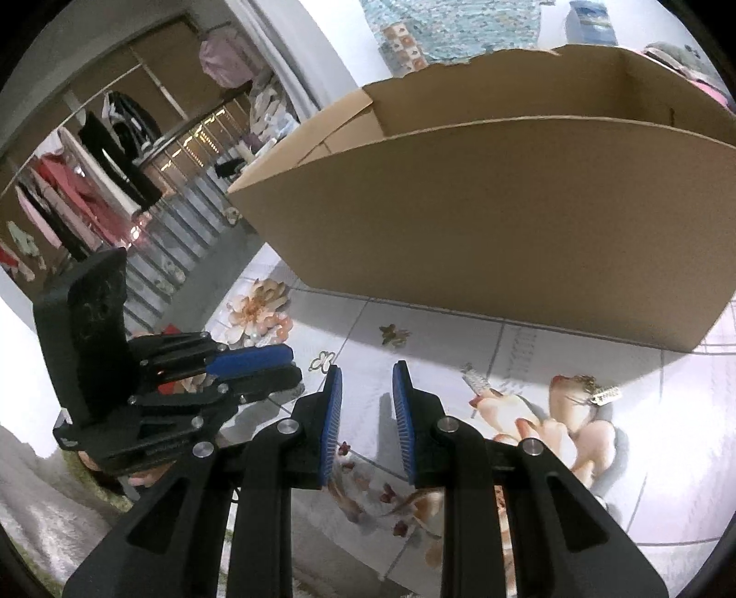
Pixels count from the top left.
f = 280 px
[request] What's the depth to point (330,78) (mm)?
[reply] I'd estimate 1379 millimetres.
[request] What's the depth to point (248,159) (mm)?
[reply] I'd estimate 1453 millimetres.
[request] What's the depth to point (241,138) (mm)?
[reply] I'd estimate 2181 millimetres.
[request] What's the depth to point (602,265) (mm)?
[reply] I'd estimate 78 millimetres.
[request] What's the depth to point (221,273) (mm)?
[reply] I'd estimate 1733 millimetres.
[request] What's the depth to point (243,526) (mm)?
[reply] I'd estimate 42 millimetres.
